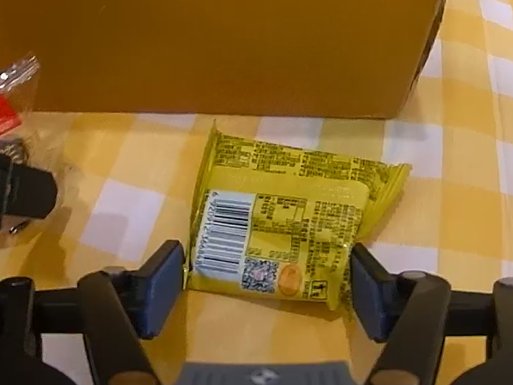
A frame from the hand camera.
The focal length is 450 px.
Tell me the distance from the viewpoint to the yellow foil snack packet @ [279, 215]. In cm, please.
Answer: 14.5cm from the camera.
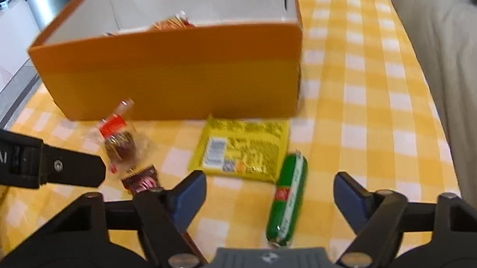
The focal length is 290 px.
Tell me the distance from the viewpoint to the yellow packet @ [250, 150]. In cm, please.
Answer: 26.9cm from the camera.
